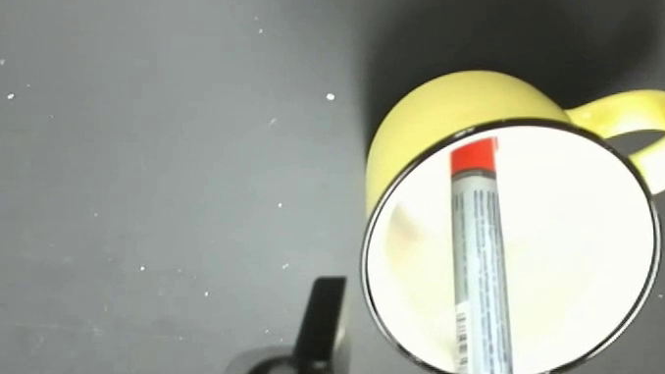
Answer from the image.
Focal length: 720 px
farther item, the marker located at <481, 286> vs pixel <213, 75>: pixel <213, 75>
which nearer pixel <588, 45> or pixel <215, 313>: pixel <588, 45>
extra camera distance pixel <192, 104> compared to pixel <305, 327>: 16 cm
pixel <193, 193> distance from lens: 31 cm
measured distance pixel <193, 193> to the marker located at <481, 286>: 13 cm
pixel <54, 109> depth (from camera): 30 cm
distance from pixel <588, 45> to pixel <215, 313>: 20 cm
